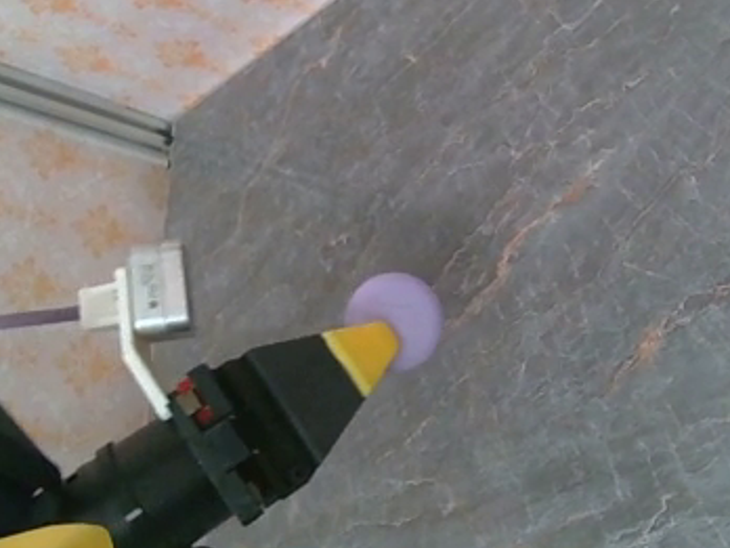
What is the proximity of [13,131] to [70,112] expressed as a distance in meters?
0.056

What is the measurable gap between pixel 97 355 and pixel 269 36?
1.195 feet

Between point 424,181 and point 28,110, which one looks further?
point 28,110

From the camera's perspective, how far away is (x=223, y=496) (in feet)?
1.126

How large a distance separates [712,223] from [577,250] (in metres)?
0.080

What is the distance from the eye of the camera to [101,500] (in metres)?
0.347

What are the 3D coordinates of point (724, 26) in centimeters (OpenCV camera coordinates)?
(17.7, -12.3, 38.1)

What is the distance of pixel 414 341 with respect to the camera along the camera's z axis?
0.405 meters

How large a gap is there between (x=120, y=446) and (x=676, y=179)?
28.0 cm

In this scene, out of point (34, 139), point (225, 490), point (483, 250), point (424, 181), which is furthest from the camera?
point (34, 139)

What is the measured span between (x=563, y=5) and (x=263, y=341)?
0.345 m

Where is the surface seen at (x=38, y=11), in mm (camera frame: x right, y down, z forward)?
(-288, -235, 778)

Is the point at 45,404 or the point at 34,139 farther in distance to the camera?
the point at 34,139

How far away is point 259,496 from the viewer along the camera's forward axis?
0.353m

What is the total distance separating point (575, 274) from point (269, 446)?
18.1 cm

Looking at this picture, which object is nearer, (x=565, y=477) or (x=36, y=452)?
(x=36, y=452)

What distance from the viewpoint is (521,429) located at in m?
0.437

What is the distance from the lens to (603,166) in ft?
1.397

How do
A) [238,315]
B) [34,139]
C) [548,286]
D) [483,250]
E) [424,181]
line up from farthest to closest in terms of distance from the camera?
[34,139] → [238,315] → [424,181] → [483,250] → [548,286]

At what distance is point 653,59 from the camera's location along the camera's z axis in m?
0.413

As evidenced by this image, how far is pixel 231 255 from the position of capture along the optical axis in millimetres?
735

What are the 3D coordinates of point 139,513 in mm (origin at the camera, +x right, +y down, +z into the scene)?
(-88, 95, 345)

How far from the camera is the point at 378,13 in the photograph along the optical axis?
63.1cm
